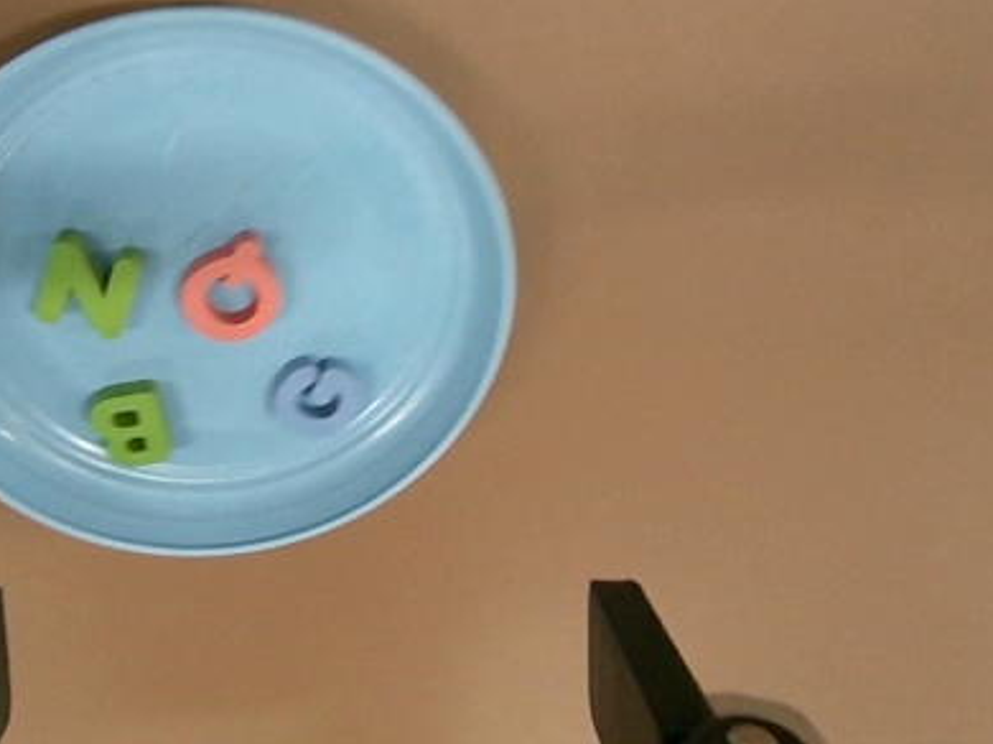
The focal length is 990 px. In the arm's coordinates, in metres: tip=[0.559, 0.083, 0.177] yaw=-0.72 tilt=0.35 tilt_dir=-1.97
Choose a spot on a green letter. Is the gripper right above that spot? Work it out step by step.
Green letter: at (70, 276)
Going straight down, the gripper lands at: (261, 195)
Offset right in the image ≈ -0.062 m
Offset up in the image ≈ -0.020 m
Image right, in the arm's axes = (cos(yaw), sin(yaw)) = (cos(-0.72), sin(-0.72)) = (0.752, -0.659)
Image up, in the arm's axes = (-sin(yaw), cos(yaw)) = (0.659, 0.752)
Move = offset right * image right + offset up * image up = -0.062 * (0.752, -0.659) + (-0.020) * (0.659, 0.752) = (-0.060, 0.026) m
Target = tip + move = (0.559, 0.083) + (-0.060, 0.026) = (0.499, 0.109) m
Distance to move = sqrt((-0.060)^2 + 0.026^2) = 0.065 m
Lined up (within 0.02 m)? 0.065 >= 0.02, so no
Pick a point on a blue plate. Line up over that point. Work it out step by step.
Blue plate: at (171, 133)
Going straight down, the gripper lands at: (261, 195)
Offset right in the image ≈ -0.027 m
Offset up in the image ≈ 0.023 m
Image right, in the arm's axes = (cos(yaw), sin(yaw)) = (cos(-0.72), sin(-0.72)) = (0.752, -0.659)
Image up, in the arm's axes = (-sin(yaw), cos(yaw)) = (0.659, 0.752)
Move = offset right * image right + offset up * image up = -0.027 * (0.752, -0.659) + 0.023 * (0.659, 0.752) = (-0.005, 0.035) m
Target = tip + move = (0.559, 0.083) + (-0.005, 0.035) = (0.554, 0.118) m
Distance to move = sqrt((-0.005)^2 + 0.035^2) = 0.035 m
Already lined up (within 0.02 m)? 0.035 >= 0.02, so no
